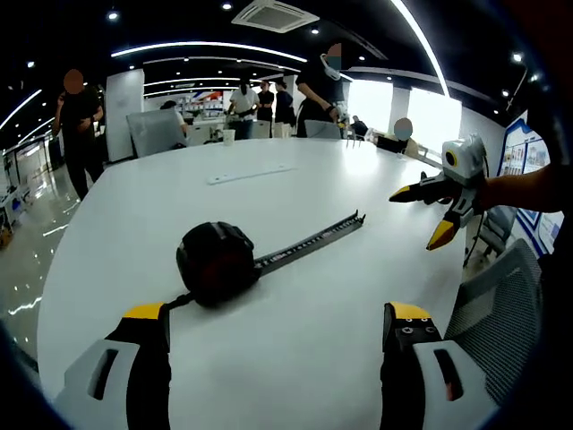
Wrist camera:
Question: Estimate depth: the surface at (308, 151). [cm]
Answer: The surface at (308, 151) sits 94.3 cm from the camera.

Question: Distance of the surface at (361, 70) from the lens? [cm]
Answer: In this image, the depth of the surface at (361, 70) is roughly 413.6 cm.

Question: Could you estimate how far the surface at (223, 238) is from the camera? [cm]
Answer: The distance from the camera to the surface at (223, 238) is 17.1 cm.

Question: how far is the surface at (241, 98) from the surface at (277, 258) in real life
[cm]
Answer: Going straight from the surface at (277, 258) to the surface at (241, 98) covers 322.1 cm.

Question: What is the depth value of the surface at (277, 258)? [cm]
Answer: Looking through the camera, the surface at (277, 258) is about 26.0 cm away.

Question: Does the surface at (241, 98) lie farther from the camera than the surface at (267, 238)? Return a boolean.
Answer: true

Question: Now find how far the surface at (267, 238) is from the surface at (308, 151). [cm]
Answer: The segment joining the surface at (308, 151) and the surface at (267, 238) has a length of 75.4 cm.

